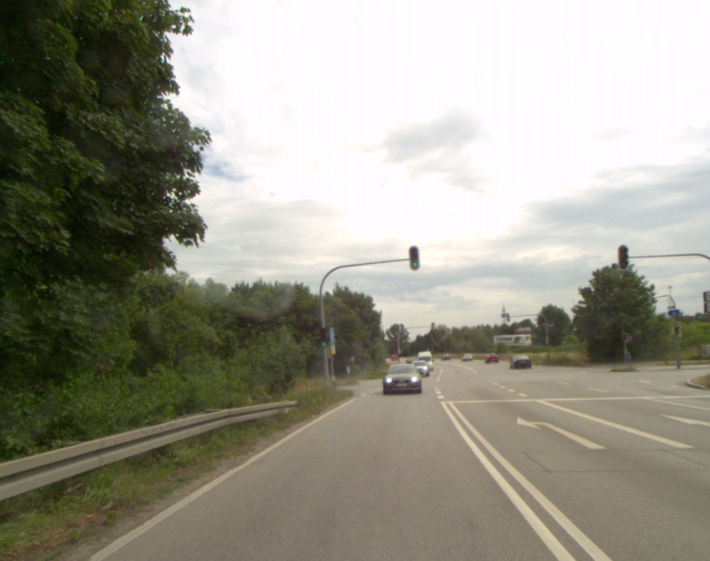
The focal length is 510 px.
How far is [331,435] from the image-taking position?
1138 centimetres

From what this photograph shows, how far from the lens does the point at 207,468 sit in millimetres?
7512

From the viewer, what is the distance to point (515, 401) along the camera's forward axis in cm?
1828

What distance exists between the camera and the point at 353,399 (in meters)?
21.9

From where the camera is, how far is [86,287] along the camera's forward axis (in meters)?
8.61

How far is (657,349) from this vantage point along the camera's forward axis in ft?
165

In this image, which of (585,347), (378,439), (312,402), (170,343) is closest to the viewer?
(378,439)

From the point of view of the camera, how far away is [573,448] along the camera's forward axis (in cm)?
847

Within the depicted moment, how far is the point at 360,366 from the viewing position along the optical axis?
179 ft

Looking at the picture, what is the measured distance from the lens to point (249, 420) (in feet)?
35.0

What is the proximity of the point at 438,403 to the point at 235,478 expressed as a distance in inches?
491

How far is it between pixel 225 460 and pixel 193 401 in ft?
21.1

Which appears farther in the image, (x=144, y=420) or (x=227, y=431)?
(x=144, y=420)

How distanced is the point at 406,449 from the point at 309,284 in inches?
1917

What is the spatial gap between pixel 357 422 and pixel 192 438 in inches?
245

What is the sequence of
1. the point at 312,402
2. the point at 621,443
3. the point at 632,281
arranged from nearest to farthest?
1. the point at 621,443
2. the point at 312,402
3. the point at 632,281

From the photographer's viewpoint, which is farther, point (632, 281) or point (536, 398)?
point (632, 281)

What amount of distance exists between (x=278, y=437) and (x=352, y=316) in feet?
153

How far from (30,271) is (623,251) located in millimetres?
20671

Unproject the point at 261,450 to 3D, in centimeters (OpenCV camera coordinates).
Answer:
(-177, 324, 942)

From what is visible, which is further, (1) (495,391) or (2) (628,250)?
(1) (495,391)

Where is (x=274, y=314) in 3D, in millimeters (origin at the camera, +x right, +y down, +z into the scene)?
(-8534, 3895, 55664)

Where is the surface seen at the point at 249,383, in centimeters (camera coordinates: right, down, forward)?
(-388, 387, 1875)
